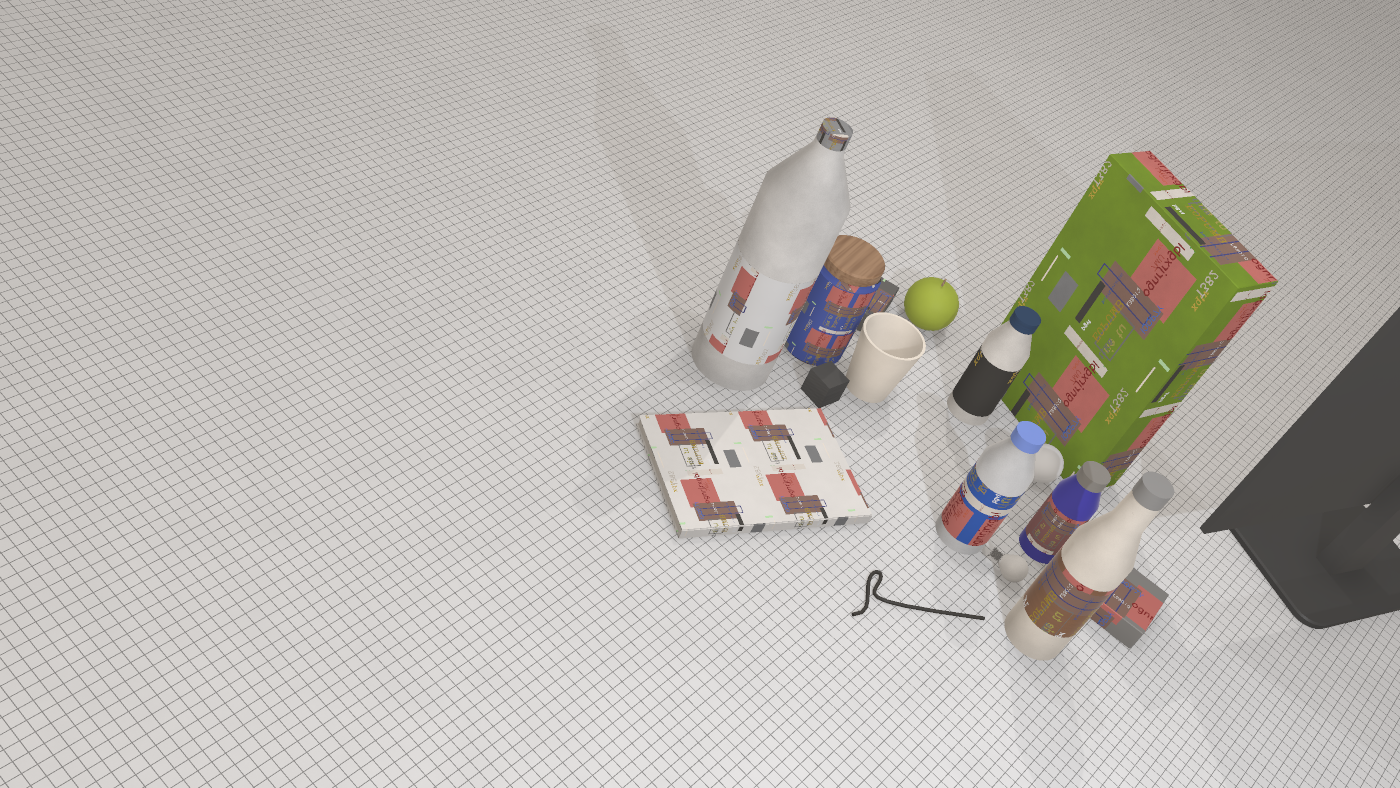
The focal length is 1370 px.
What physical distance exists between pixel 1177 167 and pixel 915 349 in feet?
2.759

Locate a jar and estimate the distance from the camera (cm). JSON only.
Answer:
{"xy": [836, 301], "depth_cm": 143.0}

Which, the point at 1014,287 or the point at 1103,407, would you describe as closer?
the point at 1103,407

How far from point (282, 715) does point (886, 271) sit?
0.920 m

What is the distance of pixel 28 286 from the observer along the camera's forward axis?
4.072ft

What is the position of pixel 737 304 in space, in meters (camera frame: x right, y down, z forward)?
(0.037, -0.089, 1.365)

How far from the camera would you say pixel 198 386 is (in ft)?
4.012

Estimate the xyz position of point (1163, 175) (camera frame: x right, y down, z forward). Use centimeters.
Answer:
(46.8, -22.1, 138.2)

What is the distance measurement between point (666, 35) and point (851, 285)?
25.07 inches

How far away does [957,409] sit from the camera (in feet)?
4.956

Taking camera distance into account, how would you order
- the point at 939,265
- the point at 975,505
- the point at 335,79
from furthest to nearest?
the point at 939,265 > the point at 335,79 > the point at 975,505

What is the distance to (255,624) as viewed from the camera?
1079 mm

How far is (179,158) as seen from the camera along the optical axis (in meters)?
1.418

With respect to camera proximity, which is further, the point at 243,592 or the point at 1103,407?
the point at 1103,407

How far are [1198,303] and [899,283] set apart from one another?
418mm

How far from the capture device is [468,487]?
1238 millimetres

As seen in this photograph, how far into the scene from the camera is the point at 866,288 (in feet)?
4.677

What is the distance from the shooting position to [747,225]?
4.363ft
